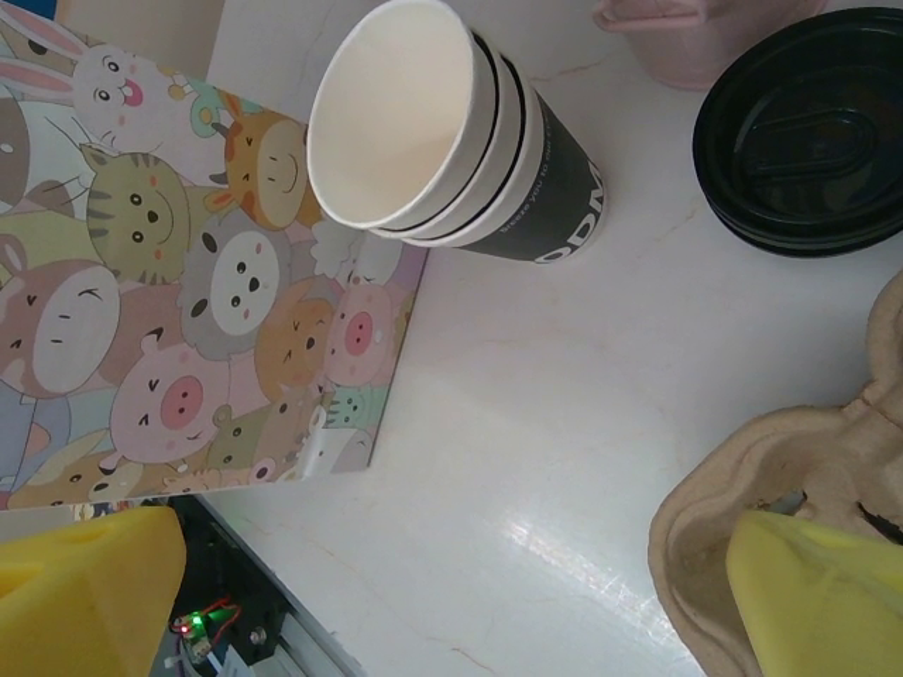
Is the black lid left or right of the gripper, and by how much? 14.0 centimeters right
How much more forward travel do the fingers need to be level with the black lid? ~17.1 centimeters
Would moving the gripper 3.7 centimeters in its pointing direction leave it still before the brown pulp cup carrier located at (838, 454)? Yes or no? yes
I'd like to know the vertical offset, gripper frame, from my fingers' line to the black lid. 4.5 centimeters up
